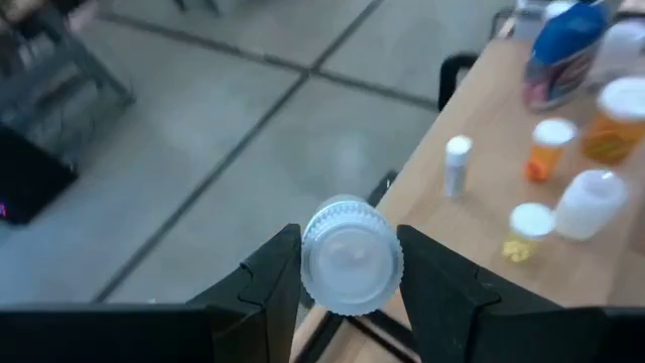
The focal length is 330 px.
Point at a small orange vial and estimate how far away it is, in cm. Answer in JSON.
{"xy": [554, 132], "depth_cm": 26.7}
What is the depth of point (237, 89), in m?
2.310
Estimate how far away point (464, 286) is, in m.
0.065
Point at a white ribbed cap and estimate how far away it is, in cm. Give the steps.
Location: (353, 253)
Edge pixels: (352, 199), (352, 314)
Size in the image = 314 - 199 = 115 px
Real size ~ 3.6 cm
Distance from the camera = focal length * real size / size in the image = 330 * 3.6 / 115 = 10.3 cm
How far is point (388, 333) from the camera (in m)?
0.261
